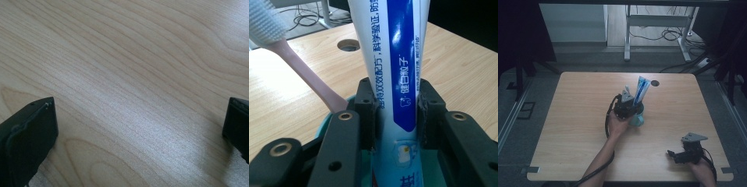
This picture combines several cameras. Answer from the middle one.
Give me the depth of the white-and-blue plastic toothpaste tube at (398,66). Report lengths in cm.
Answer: ~7.6 cm
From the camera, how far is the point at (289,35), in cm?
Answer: ~147.2 cm
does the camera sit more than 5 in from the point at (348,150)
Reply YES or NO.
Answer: NO
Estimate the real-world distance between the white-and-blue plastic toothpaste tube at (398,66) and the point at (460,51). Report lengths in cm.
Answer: ~33.9 cm
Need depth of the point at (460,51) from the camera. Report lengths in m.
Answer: ~0.355 m
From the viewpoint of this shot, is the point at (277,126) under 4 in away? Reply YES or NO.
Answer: NO
